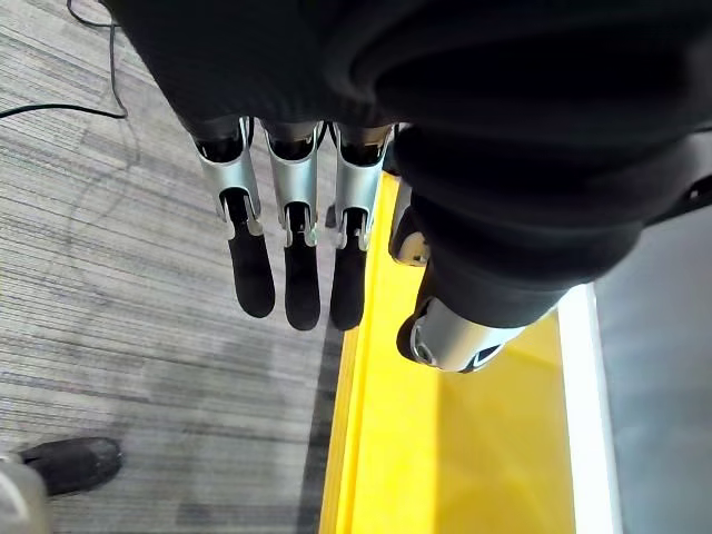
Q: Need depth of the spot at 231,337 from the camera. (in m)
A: 0.580
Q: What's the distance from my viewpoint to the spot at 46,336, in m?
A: 0.468
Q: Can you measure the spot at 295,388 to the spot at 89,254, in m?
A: 0.389
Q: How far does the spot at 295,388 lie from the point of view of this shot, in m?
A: 0.607
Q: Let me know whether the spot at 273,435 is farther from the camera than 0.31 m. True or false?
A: True.
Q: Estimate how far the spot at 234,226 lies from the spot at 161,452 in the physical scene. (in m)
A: 0.532
